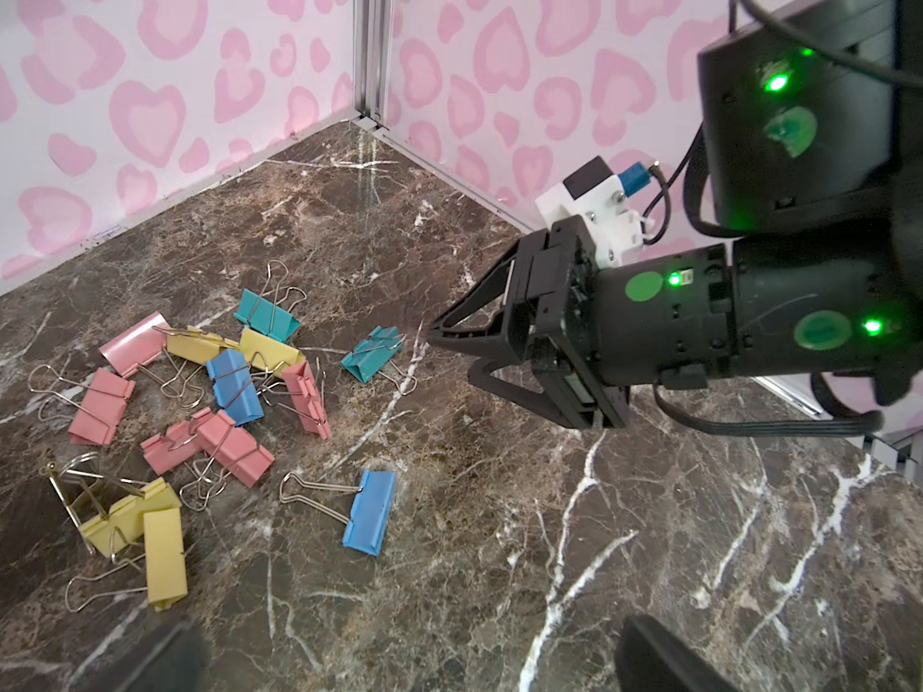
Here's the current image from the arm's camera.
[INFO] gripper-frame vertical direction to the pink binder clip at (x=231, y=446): down
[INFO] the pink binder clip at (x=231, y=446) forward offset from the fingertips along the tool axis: 18.3 centimetres
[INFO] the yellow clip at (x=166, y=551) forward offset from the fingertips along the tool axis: 13.0 centimetres
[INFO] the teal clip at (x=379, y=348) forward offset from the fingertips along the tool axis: 27.9 centimetres
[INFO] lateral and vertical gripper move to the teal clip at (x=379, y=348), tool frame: left: 2.6 centimetres, down: 4.9 centimetres
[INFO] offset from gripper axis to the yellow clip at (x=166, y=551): left: 14.6 centimetres, down: 11.1 centimetres
